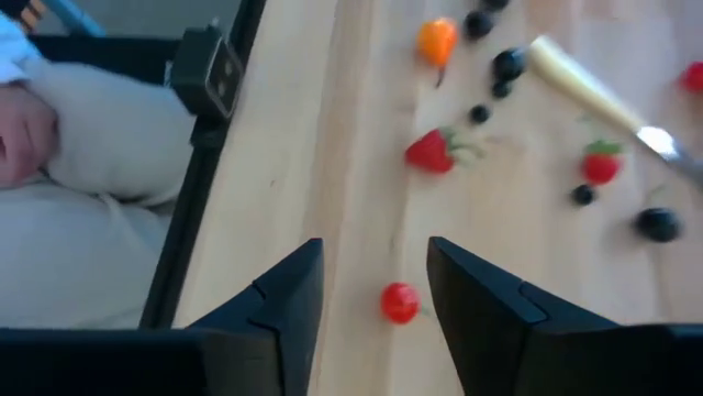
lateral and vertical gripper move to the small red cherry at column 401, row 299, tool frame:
Right: 22mm, down: 80mm.
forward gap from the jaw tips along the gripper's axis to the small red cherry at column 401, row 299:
86mm.
